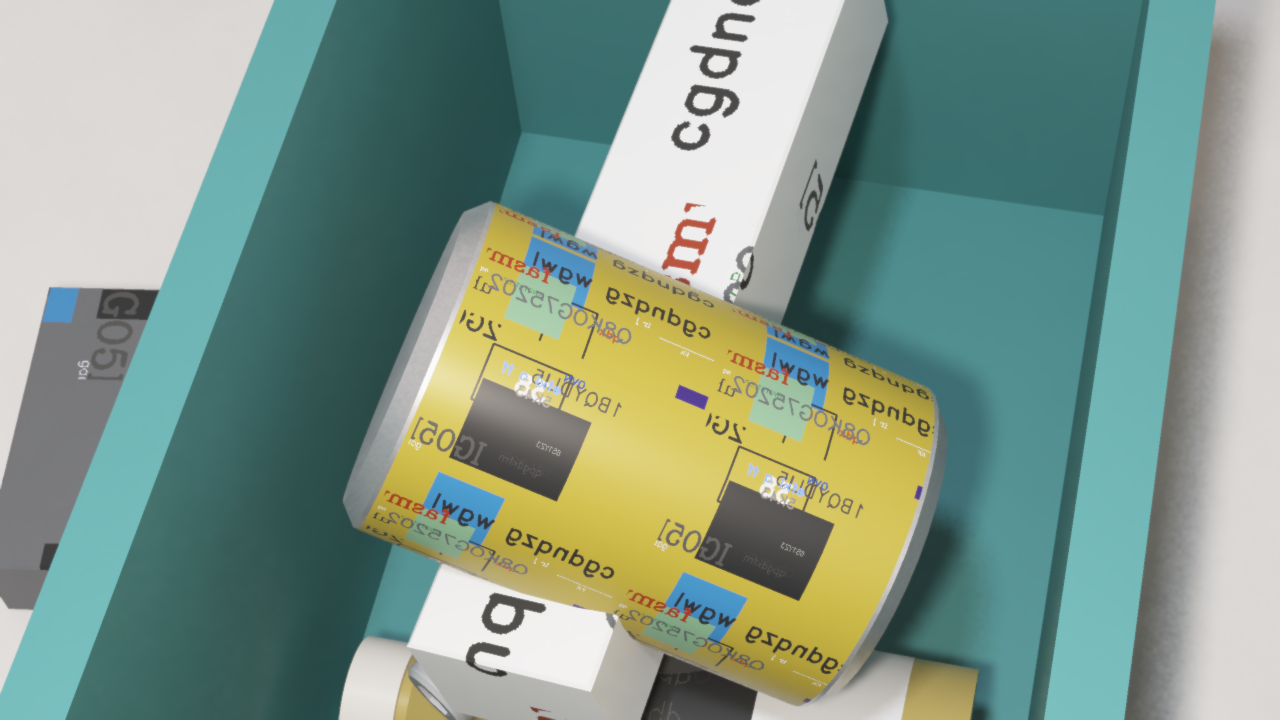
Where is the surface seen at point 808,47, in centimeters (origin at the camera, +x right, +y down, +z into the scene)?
(3.9, -7.3, 54.6)

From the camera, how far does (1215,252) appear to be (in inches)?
26.26

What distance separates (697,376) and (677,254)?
0.202 ft

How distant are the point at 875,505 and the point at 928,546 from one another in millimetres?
155

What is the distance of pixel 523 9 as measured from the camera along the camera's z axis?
652mm

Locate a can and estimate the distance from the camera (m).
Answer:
[651,458], 0.462 m

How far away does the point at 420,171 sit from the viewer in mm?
600

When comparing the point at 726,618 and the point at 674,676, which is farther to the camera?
the point at 674,676

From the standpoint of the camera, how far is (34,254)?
2.272 ft

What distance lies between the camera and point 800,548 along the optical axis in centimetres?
46.7

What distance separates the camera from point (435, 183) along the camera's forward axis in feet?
2.021

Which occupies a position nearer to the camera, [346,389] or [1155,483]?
[346,389]

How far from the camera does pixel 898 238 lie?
673 millimetres

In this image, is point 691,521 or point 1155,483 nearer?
point 691,521

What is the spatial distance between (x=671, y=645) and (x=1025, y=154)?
23.0 centimetres

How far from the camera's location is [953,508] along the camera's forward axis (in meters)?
0.626

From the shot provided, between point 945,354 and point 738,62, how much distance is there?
138mm

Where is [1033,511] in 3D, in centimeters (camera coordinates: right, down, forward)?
(10.4, 4.0, 62.4)
